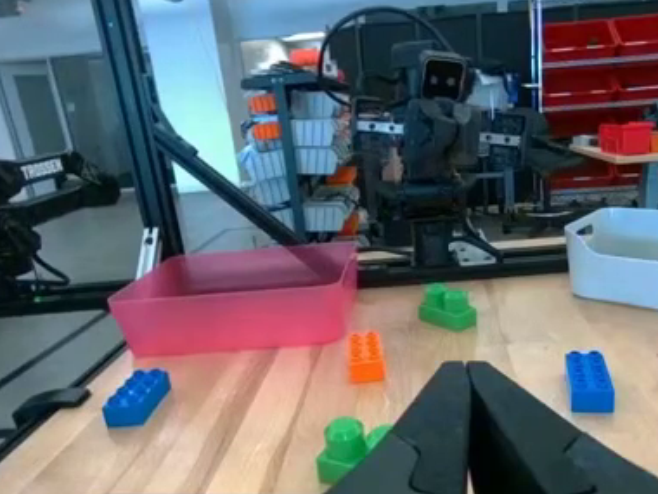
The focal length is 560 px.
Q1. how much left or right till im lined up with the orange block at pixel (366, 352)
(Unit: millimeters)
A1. Close to 52 millimeters to the left.

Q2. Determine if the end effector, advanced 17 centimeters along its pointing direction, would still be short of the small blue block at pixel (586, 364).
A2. yes

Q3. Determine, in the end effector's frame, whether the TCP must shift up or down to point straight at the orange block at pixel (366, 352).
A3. To aim directly at the orange block at pixel (366, 352), the end effector must shift, in its own frame, down.

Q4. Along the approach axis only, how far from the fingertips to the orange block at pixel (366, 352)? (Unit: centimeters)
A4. Around 36.8 centimeters forward.

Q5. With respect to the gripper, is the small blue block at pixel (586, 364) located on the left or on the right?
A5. For the small blue block at pixel (586, 364), it's right.

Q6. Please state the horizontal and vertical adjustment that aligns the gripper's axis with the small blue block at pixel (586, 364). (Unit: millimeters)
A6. In the gripper frame, pointing the fingers straight at the small blue block at pixel (586, 364) calls for a shift of 133 millimeters to the right and 166 millimeters down.

